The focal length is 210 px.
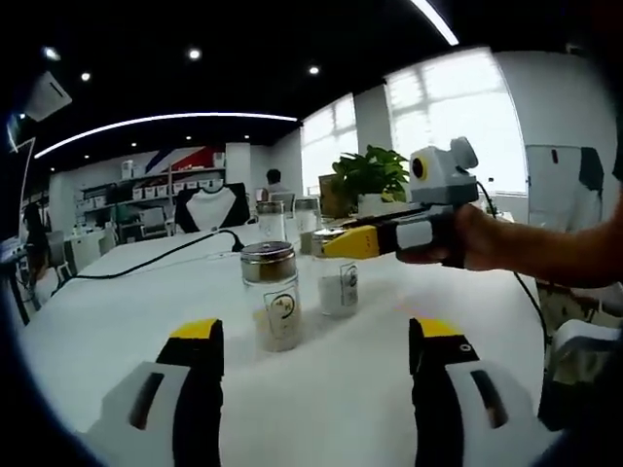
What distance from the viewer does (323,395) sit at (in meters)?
0.104

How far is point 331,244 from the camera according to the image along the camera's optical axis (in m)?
0.174

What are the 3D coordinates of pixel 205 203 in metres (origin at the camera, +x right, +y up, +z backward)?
(-0.661, 0.168, -1.074)

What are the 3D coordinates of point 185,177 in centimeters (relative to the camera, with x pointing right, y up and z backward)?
(-320.7, 132.4, -408.4)

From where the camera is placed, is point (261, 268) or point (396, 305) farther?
point (396, 305)

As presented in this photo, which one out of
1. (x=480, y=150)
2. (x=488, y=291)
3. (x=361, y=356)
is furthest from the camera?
(x=480, y=150)

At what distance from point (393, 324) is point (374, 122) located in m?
3.051

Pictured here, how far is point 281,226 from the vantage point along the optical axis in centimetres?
39.1

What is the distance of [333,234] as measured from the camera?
0.185 meters

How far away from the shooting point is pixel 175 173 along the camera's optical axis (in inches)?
154.72

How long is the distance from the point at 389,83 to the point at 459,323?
3.172 meters

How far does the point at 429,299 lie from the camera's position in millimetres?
215

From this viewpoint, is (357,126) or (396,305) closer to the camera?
(396,305)

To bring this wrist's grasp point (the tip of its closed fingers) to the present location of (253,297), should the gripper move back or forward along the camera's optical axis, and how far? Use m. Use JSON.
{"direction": "forward", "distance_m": 0.022}

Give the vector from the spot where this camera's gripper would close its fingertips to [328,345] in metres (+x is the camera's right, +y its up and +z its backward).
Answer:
(0.012, -0.048, -0.034)

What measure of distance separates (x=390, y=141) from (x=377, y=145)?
0.804 ft

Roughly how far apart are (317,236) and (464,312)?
7.21 inches

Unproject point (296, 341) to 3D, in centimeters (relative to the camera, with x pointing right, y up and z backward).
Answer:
(-1.9, -9.5, -15.8)

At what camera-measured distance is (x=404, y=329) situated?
0.167 metres

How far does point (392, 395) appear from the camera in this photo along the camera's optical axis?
0.095 meters

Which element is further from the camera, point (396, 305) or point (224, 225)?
point (224, 225)

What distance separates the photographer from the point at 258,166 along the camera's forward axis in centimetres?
521.0

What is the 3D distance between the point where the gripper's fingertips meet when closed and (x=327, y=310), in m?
0.087

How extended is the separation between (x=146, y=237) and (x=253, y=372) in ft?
13.992

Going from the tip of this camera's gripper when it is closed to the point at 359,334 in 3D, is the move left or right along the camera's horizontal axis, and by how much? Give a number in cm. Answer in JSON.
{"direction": "right", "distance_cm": 4.1}

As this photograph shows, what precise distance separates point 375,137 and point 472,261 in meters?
2.912

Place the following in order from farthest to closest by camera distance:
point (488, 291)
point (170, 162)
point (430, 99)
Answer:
point (170, 162) → point (430, 99) → point (488, 291)
